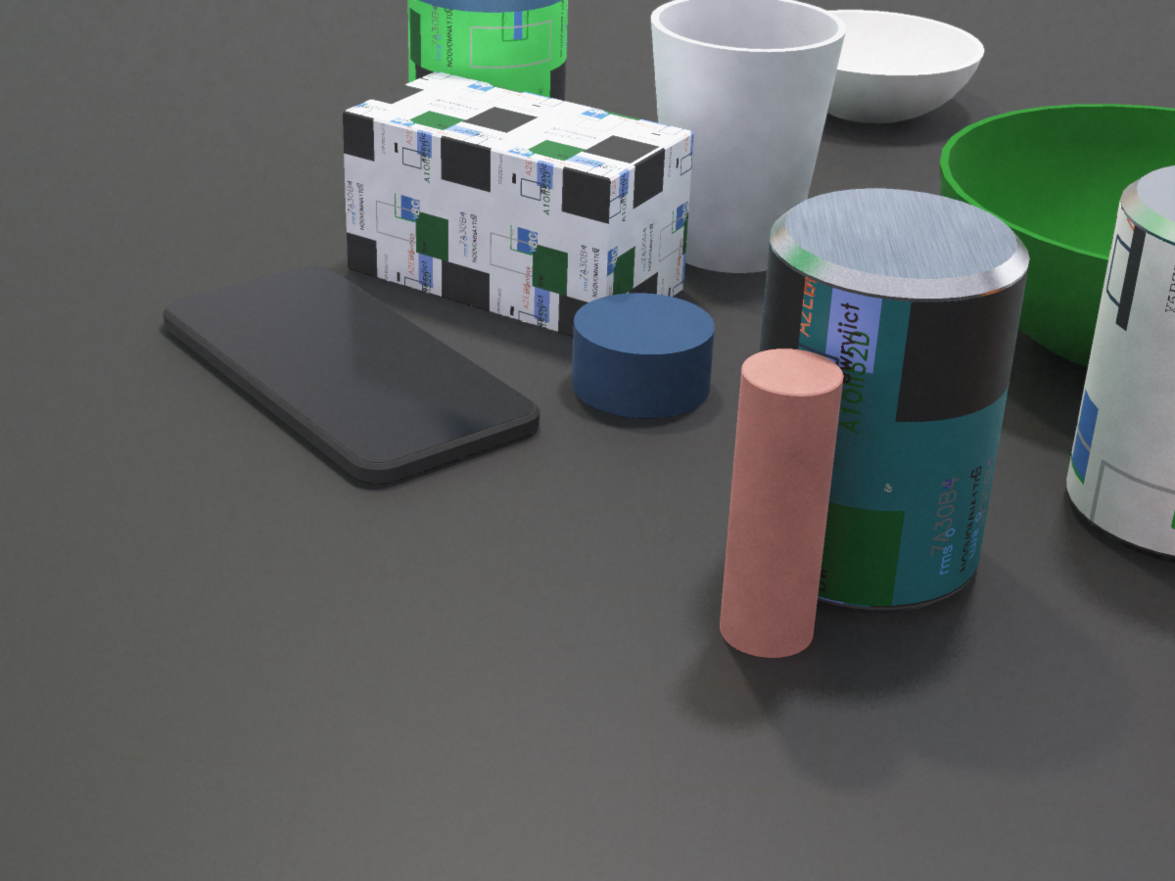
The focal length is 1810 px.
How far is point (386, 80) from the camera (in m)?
0.960
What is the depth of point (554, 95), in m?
0.780
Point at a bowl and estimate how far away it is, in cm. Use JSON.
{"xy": [899, 54], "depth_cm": 97.4}
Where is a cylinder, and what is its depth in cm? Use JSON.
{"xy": [779, 500], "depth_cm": 49.5}
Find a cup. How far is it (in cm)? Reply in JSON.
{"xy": [744, 115], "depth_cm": 71.5}
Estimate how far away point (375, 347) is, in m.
0.668
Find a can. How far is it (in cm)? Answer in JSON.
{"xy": [906, 379], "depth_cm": 50.0}
